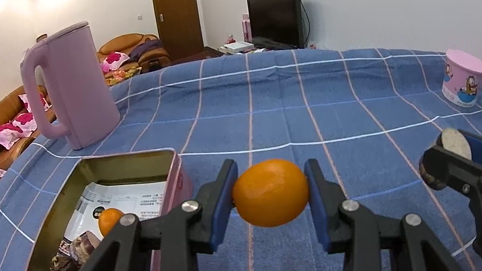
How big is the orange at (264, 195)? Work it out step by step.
Physical size ≈ 3.7 cm
Endpoints: (236, 208), (307, 178)
Size in pixels = √((307 − 236)² + (208 − 178)²) = 77 px
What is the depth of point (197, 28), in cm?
399.7
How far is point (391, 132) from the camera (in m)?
0.25
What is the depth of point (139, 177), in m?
0.21
